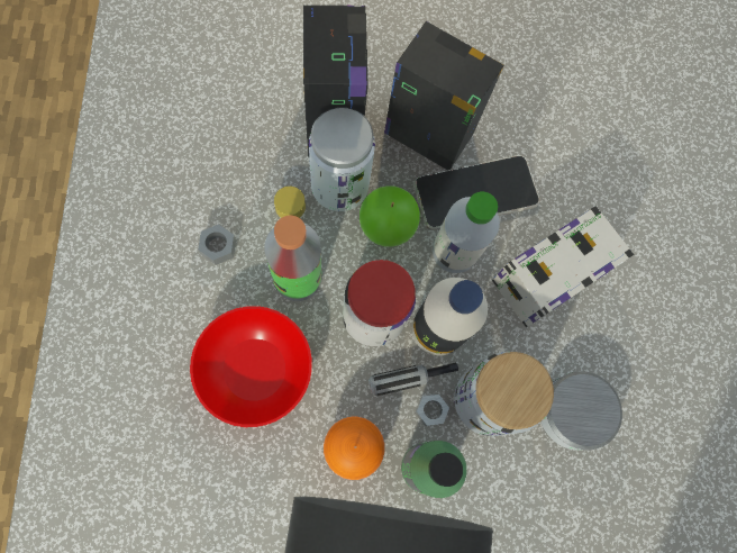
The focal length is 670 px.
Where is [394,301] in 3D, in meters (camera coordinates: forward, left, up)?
(0.671, -0.026, -0.025)

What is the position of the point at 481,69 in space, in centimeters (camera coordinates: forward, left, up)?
(70.2, -11.8, 21.6)

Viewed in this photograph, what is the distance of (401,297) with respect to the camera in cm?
67.2

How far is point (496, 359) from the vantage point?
0.662 meters

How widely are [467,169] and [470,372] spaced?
0.264 metres

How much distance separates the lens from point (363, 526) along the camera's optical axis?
0.306 metres

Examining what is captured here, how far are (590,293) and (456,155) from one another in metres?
0.230

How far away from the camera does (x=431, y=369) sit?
758 millimetres

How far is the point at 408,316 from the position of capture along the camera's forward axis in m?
0.687

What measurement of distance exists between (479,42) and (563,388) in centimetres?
46.3

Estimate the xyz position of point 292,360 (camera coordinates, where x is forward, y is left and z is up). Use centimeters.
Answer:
(75.6, 8.5, -9.5)

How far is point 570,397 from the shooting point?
739mm

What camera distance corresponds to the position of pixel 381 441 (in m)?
0.705

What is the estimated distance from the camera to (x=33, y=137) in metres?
1.725

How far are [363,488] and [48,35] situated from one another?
163.4cm

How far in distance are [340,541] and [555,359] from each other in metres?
0.531

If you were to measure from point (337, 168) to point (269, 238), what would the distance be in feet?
0.345

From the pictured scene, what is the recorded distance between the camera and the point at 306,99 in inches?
27.49
